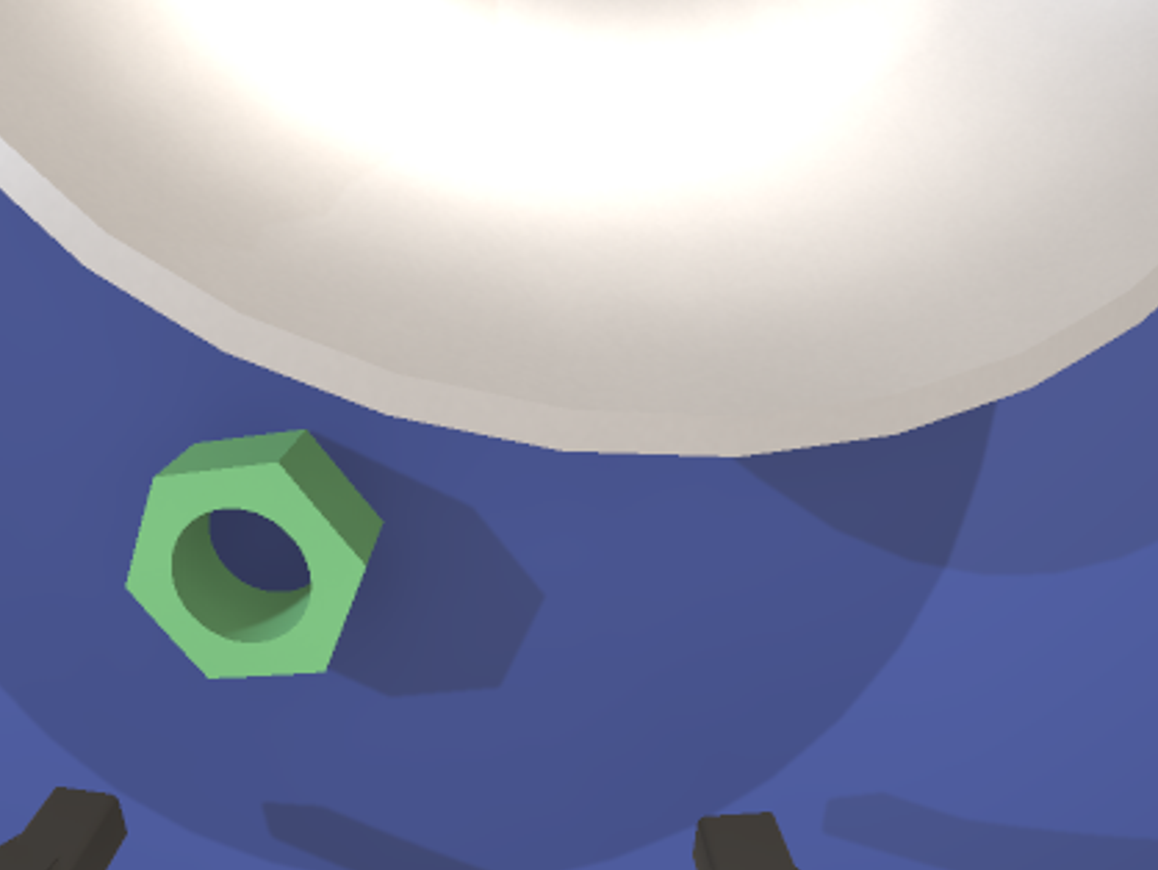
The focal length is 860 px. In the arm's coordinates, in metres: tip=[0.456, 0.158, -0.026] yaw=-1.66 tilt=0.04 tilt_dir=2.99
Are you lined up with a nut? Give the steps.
Nut: pixel (225, 602)
Going straight down, the gripper lands at: (411, 761)
Error right in the picture ≈ -0.022 m
Error up in the picture ≈ 0.027 m
Picture right, in the arm's axes = (cos(yaw), sin(yaw)) = (cos(-1.66), sin(-1.66)) = (-0.089, -0.996)
Picture up, in the arm's axes = (-sin(yaw), cos(yaw)) = (0.996, -0.089)
Move = error right × picture right + error up × picture up = -0.022 × (-0.089, -0.996) + 0.027 × (0.996, -0.089) = (0.029, 0.020) m
Goal = tip + move = (0.456, 0.158) + (0.029, 0.020) = (0.485, 0.178) m
Length of the move = √(0.029² + 0.020²) = 0.035 m
Lined up (within 0.02 m)? 0.035 ≥ 0.02, so no
